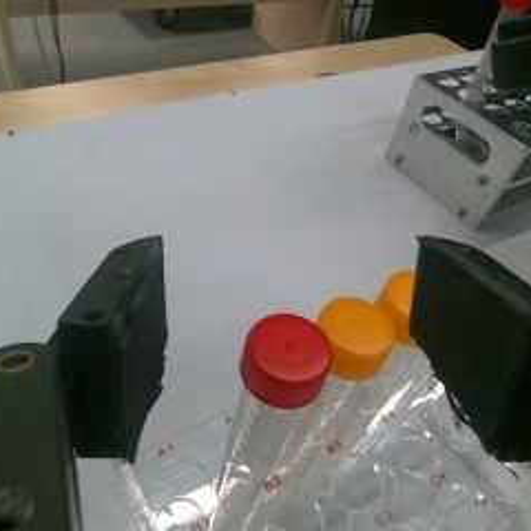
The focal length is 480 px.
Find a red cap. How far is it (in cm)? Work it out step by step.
Pixel: (288, 350)
Endpoints: (270, 405), (300, 317)
Size in the image = √((300 - 270)² + (405 - 317)²) = 93 px
Physical size ≈ 2.2 cm
Depth = focal length · physical size / size in the image = 480 · 2.2 / 93 = 11.4 cm
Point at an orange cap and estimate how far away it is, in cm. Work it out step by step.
Pixel: (352, 321)
Endpoints: (348, 298), (368, 377)
Size in the image = √((368 - 348)² + (377 - 298)²) = 81 px
Physical size ≈ 2.1 cm
Depth = focal length · physical size / size in the image = 480 · 2.1 / 81 = 12.4 cm
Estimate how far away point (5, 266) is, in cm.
28.1
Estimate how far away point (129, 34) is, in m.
2.173
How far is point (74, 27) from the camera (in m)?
2.155
